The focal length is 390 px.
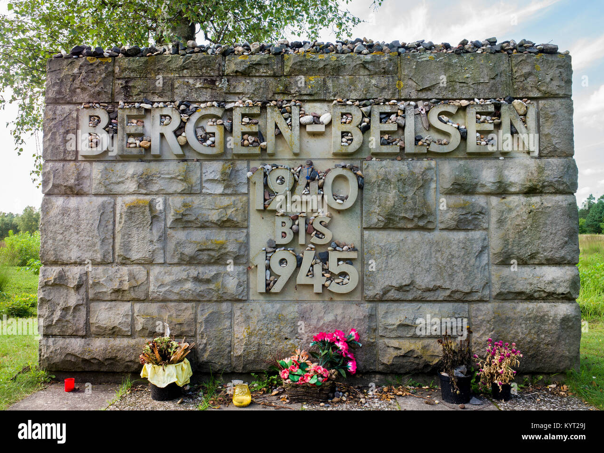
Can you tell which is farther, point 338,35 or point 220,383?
point 338,35

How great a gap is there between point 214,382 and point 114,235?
179 centimetres

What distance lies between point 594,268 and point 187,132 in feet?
32.1

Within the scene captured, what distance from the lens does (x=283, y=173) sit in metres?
3.85

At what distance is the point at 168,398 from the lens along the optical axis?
351 centimetres

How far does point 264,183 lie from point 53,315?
8.27ft

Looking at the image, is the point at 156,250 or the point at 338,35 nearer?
the point at 156,250

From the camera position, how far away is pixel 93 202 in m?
3.95

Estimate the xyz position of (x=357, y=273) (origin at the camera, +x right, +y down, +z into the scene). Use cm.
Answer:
(54, 46, 380)

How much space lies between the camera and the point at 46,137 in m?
4.03

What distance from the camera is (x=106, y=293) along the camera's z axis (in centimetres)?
390

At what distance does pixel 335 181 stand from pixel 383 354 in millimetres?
1773

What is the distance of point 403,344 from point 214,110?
300 centimetres

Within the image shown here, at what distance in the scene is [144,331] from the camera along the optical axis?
386 cm

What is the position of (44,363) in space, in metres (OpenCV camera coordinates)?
(-2.61, 1.39, 3.92)

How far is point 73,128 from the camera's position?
4.02 m

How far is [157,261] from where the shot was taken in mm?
3868

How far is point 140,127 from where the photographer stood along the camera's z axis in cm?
393

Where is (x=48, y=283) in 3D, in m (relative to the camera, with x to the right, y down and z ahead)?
(-2.57, 0.58, 3.92)

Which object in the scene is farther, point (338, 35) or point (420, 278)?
point (338, 35)

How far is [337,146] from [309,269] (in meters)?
1.26
